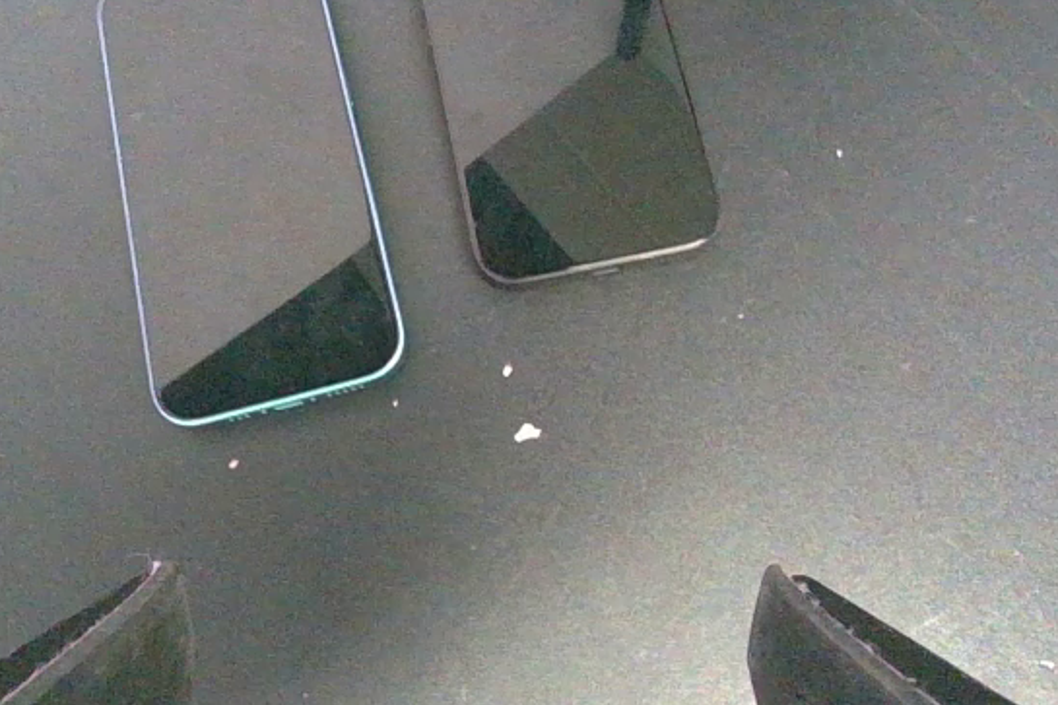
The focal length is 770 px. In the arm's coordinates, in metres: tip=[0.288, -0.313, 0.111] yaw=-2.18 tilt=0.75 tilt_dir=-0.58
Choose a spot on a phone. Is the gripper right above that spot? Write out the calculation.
Phone: pixel (266, 307)
Where the gripper would land: (484, 605)
Offset right in the picture ≈ -0.060 m
Offset up in the picture ≈ 0.078 m
Picture right, in the arm's axes = (cos(yaw), sin(yaw)) = (cos(-2.18), sin(-2.18)) = (-0.572, -0.820)
Picture up, in the arm's axes = (-sin(yaw), cos(yaw)) = (0.820, -0.572)
Move = offset right × picture right + offset up × picture up = -0.060 × (-0.572, -0.820) + 0.078 × (0.820, -0.572) = (0.098, 0.005) m
New position = tip + move = (0.288, -0.313) + (0.098, 0.005) = (0.386, -0.308) m
Distance to move = √(0.098² + 0.005²) = 0.098 m
Lined up (within 0.02 m)? 0.098 ≥ 0.02, so no
